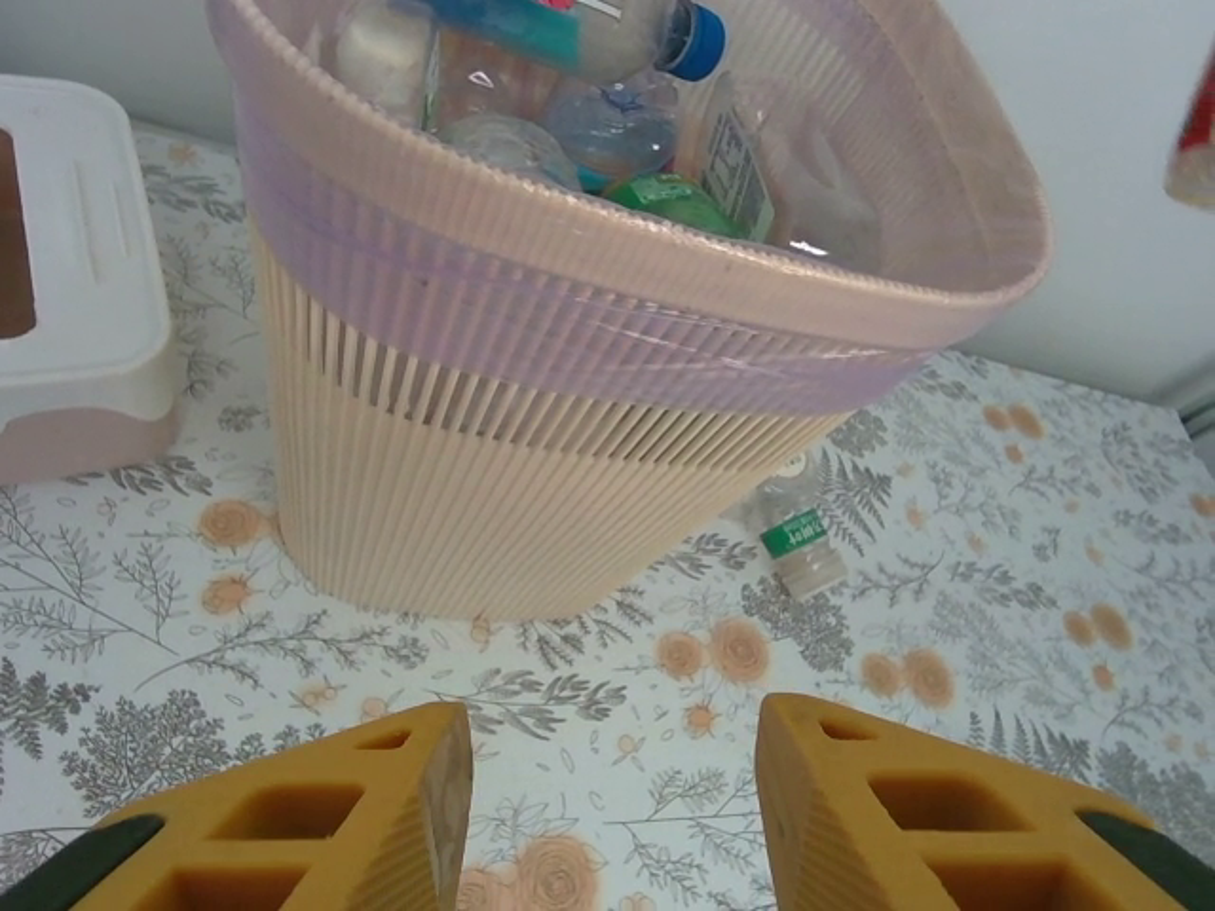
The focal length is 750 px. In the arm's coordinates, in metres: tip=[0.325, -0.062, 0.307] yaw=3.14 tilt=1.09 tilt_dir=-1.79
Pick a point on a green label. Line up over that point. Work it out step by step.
Green label: pixel (798, 541)
Going straight down, the gripper lands at: (364, 898)
Gap right in the picture: about 0.232 m
Gap up in the picture: about 0.199 m
Picture right, in the arm's axes = (cos(yaw), sin(yaw)) = (cos(3.14), sin(3.14)) = (-1.000, 0.002)
Picture up, in the arm's axes = (-sin(yaw), cos(yaw)) = (-0.002, -1.000)
Move = gap right * picture right + gap up * picture up = 0.232 * (-1.000, 0.002) + 0.199 * (-0.002, -1.000) = (-0.232, -0.199) m
Goal = tip + move = (0.325, -0.062) + (-0.232, -0.199) = (0.093, -0.261) m
Length of the move = sqrt((-0.232)^2 + (-0.199)^2) = 0.306 m
Lined up already (within 0.02 m)? 0.306 >= 0.02, so no
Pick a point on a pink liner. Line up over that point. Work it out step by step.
Pink liner: pixel (551, 338)
Going straight down, the gripper lands at: (364, 898)
Gap right in the picture: about 0.002 m
Gap up in the picture: about 0.104 m
Picture right, in the arm's axes = (cos(yaw), sin(yaw)) = (cos(3.14), sin(3.14)) = (-1.000, 0.002)
Picture up, in the arm's axes = (-sin(yaw), cos(yaw)) = (-0.002, -1.000)
Move = gap right * picture right + gap up * picture up = 0.002 * (-1.000, 0.002) + 0.104 * (-0.002, -1.000) = (-0.002, -0.104) m
Goal = tip + move = (0.325, -0.062) + (-0.002, -0.104) = (0.323, -0.166) m
Length of the move = sqrt((-0.002)^2 + (-0.104)^2) = 0.104 m
Lined up already (within 0.02 m)? 0.104 >= 0.02, so no
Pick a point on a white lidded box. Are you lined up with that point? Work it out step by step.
White lidded box: pixel (76, 323)
Going straight down, the gripper lands at: (364, 898)
Gap right in the picture: about -0.165 m
Gap up in the picture: about 0.205 m
Picture right, in the arm's axes = (cos(yaw), sin(yaw)) = (cos(3.14), sin(3.14)) = (-1.000, 0.002)
Picture up, in the arm's axes = (-sin(yaw), cos(yaw)) = (-0.002, -1.000)
Move = gap right * picture right + gap up * picture up = -0.165 * (-1.000, 0.002) + 0.205 * (-0.002, -1.000) = (0.165, -0.205) m
Goal = tip + move = (0.325, -0.062) + (0.165, -0.205) = (0.490, -0.267) m
Length of the move = sqrt(0.165^2 + (-0.205)^2) = 0.263 m
Lined up (within 0.02 m)? 0.263 >= 0.02, so no
